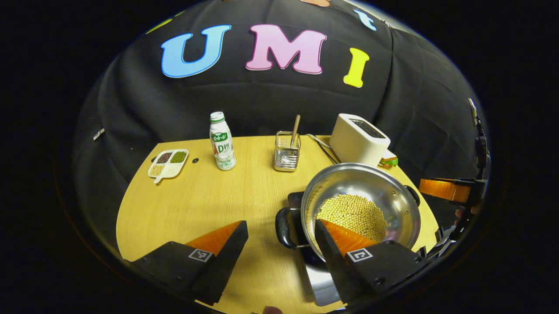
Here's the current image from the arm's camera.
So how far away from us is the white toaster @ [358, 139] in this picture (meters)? 0.375 meters
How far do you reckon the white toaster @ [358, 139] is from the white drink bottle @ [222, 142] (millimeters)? 404 millimeters
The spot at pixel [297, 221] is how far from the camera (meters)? 0.254 meters
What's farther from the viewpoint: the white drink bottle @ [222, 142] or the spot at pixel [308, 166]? The spot at pixel [308, 166]
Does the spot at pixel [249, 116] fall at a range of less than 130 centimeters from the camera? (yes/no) Yes
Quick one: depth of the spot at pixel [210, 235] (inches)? 3.8 inches
